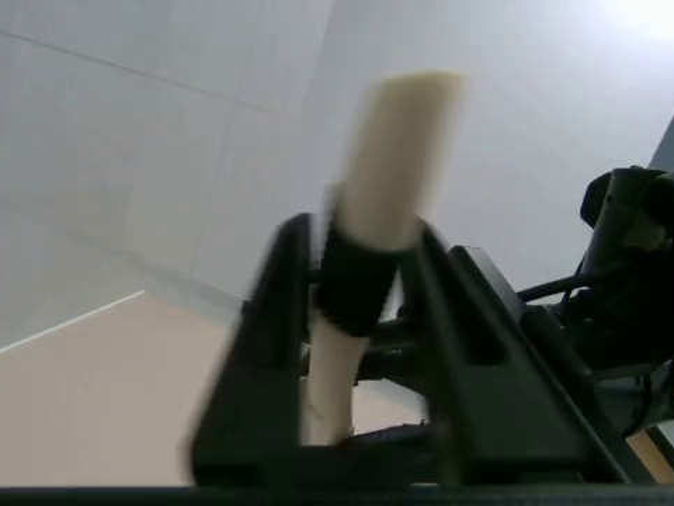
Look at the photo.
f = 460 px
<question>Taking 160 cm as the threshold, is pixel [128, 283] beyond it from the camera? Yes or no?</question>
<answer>no</answer>
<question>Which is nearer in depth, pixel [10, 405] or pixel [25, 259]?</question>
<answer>pixel [10, 405]</answer>
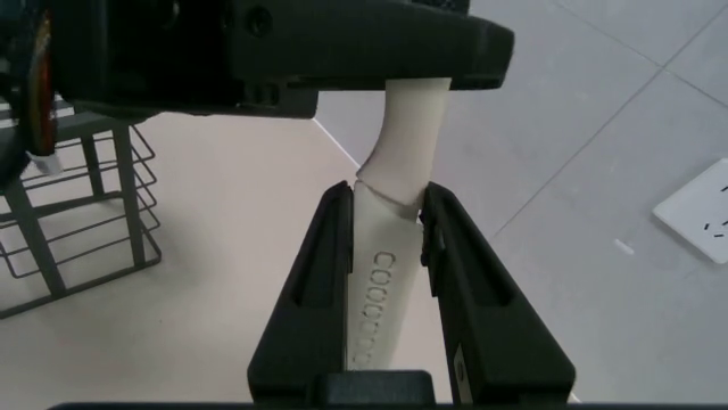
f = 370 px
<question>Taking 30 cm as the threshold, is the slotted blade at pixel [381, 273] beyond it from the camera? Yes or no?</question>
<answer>no</answer>
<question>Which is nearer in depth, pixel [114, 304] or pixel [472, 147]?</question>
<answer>pixel [114, 304]</answer>
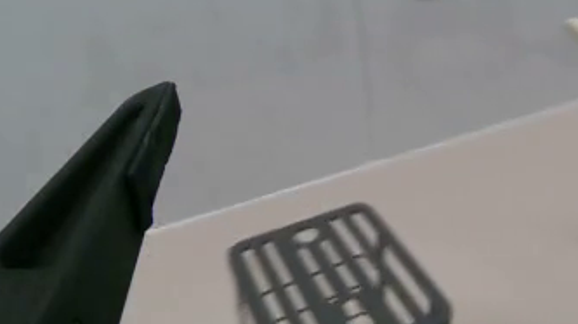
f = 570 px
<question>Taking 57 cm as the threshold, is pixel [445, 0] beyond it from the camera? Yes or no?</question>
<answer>yes</answer>
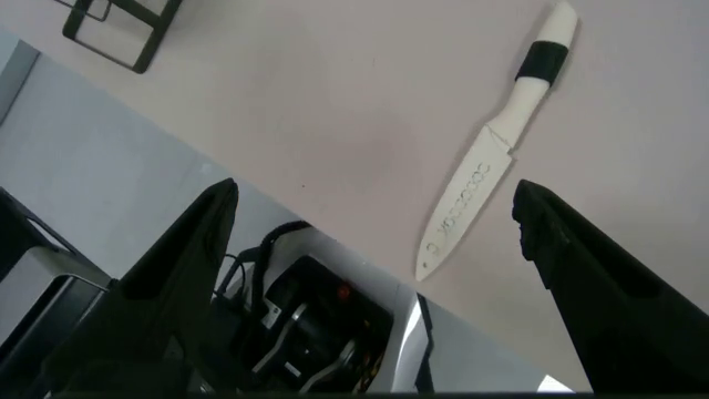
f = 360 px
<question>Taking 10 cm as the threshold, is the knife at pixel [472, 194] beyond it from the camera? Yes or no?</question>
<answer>yes</answer>
